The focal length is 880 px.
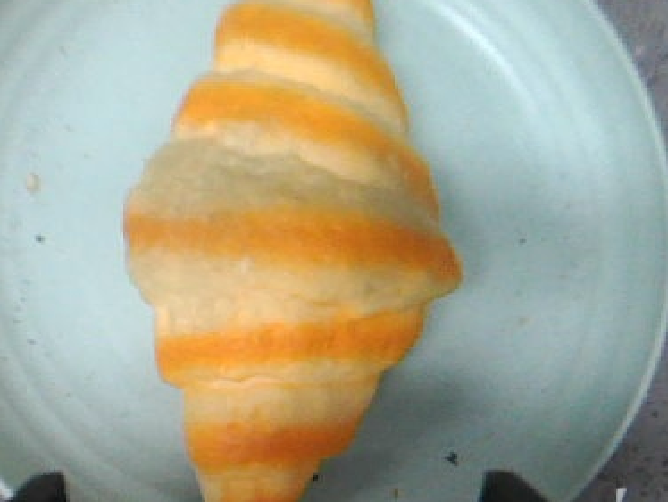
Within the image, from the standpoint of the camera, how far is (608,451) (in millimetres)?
222

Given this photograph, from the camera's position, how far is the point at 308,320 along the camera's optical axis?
0.650 feet

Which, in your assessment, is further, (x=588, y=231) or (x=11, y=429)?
(x=588, y=231)

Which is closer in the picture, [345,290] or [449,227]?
[345,290]

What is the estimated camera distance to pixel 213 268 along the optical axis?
0.650ft

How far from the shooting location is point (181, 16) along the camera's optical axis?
9.86 inches

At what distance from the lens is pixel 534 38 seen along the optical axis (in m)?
0.264

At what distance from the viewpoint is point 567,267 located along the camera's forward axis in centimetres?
25.7

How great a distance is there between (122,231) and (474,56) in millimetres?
116

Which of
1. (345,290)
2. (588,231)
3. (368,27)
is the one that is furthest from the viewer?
(588,231)

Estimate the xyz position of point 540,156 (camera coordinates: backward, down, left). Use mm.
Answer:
(-264, -27, -60)

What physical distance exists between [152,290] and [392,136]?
6.9 cm

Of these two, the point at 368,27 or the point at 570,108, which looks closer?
the point at 368,27

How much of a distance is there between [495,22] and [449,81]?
22 millimetres

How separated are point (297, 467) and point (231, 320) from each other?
0.038 metres

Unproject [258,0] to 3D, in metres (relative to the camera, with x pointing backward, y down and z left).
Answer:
(-0.231, -0.065, 0.020)

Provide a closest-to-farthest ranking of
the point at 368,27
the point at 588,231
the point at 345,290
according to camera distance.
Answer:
the point at 345,290 < the point at 368,27 < the point at 588,231

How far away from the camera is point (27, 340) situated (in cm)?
22.2

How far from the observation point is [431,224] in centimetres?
21.3

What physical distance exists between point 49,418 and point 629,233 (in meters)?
0.164

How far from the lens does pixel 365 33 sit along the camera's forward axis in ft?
0.764

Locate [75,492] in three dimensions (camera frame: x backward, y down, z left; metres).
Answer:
(-0.207, 0.058, 0.062)

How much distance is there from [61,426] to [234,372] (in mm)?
51
